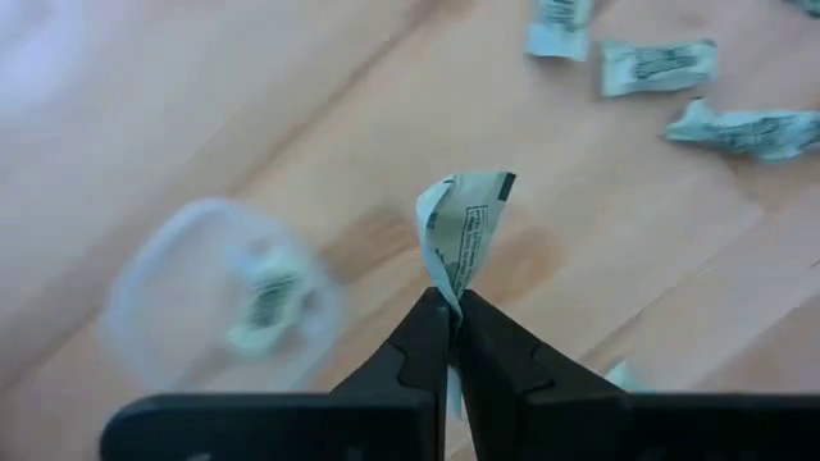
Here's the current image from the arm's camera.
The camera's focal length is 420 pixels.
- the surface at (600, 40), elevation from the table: 0.0 inches
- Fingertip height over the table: 4.3 inches
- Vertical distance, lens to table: 8.5 inches
